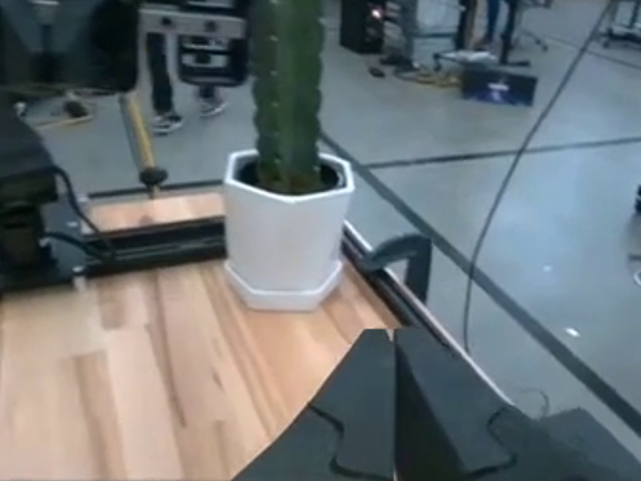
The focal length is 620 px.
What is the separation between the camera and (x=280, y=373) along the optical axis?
57.9 cm

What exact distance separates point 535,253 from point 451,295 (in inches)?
21.30

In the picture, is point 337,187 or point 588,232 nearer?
point 337,187

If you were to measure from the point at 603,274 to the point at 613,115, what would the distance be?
2.407m

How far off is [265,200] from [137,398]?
21.4 cm

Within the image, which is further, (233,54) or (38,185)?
(38,185)

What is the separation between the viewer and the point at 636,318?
2.191m

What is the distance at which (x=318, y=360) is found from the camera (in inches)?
23.52

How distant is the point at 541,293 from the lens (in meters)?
2.325

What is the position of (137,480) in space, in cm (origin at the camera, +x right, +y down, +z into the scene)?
(-13.9, 18.3, 46.7)

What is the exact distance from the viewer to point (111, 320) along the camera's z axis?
641mm

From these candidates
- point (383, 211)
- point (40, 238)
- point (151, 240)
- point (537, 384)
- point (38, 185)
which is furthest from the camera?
point (383, 211)

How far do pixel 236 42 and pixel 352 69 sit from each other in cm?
508.1

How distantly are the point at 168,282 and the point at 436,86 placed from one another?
443.0 cm

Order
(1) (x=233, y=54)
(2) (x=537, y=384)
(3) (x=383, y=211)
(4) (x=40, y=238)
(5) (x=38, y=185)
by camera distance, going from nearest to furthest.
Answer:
(1) (x=233, y=54), (5) (x=38, y=185), (4) (x=40, y=238), (2) (x=537, y=384), (3) (x=383, y=211)

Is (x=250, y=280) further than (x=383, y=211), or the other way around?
(x=383, y=211)

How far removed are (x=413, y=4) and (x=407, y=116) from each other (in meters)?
1.730

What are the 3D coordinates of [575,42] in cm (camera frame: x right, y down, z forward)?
(258.9, -200.7, 619.5)

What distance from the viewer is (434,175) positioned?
10.871 ft

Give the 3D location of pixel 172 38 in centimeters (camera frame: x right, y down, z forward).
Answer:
(-7.1, -9.7, 29.9)

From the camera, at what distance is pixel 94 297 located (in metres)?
0.673

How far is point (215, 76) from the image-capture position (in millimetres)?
307

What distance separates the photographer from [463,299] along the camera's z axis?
226.8 cm
